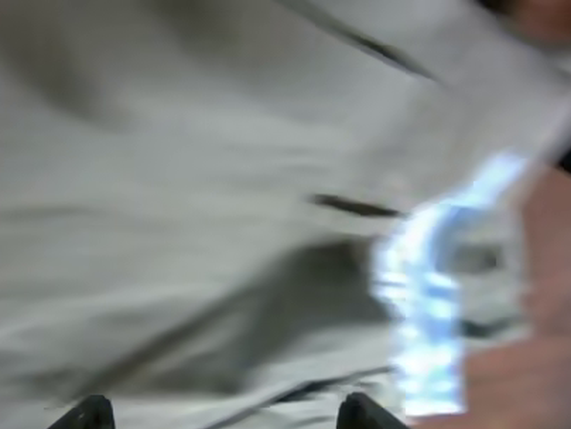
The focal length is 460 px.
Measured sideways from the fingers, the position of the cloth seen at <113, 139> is 0.051 meters to the left.
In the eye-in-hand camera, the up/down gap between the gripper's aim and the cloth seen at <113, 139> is 0.028 meters up.
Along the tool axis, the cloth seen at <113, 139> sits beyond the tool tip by 0.136 meters.
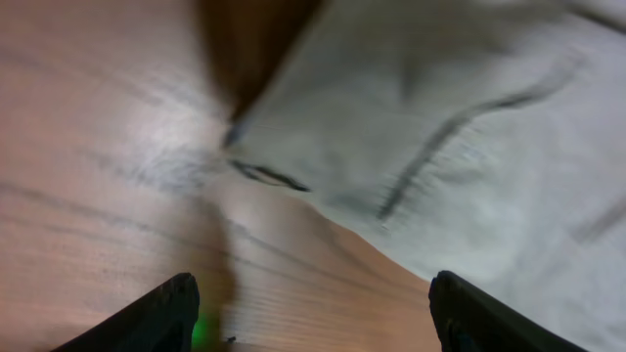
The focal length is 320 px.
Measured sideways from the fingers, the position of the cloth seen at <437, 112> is 0.073 meters to the right.
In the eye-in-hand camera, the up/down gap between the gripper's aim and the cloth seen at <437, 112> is 0.023 meters up.
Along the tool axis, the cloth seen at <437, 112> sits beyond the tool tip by 0.114 meters.
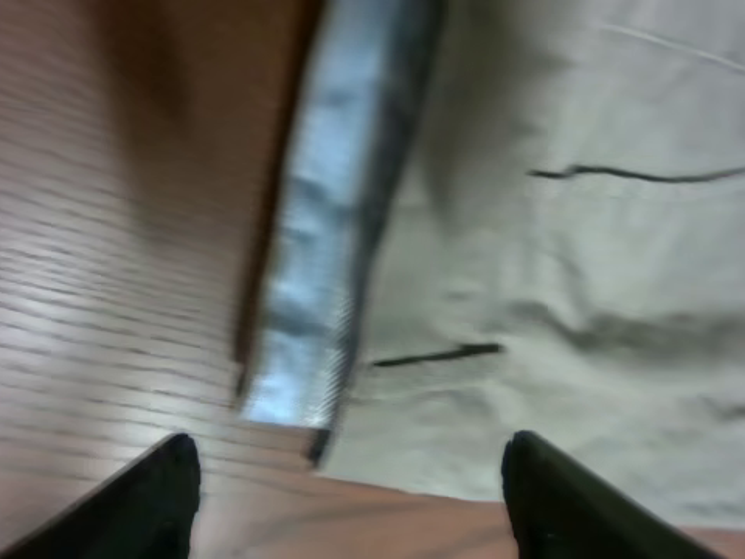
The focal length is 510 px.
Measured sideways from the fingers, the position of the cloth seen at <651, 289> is 0.143 meters to the right.
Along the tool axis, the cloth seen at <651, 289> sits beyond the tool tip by 0.143 meters.
